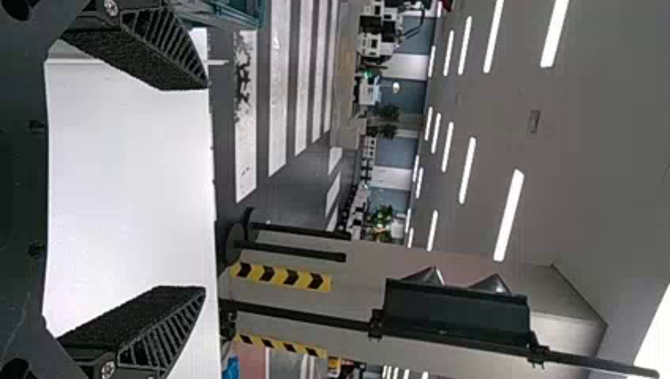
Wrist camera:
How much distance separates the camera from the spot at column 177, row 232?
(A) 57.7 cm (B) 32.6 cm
A
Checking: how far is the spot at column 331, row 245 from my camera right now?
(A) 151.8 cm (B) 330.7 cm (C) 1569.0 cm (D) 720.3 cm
B
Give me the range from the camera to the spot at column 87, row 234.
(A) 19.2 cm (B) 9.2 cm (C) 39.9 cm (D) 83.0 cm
C
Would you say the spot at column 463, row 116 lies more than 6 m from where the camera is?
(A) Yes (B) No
A
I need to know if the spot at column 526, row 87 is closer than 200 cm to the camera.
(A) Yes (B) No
B
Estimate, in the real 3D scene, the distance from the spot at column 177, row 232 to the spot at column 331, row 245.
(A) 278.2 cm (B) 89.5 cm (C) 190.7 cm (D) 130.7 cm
A
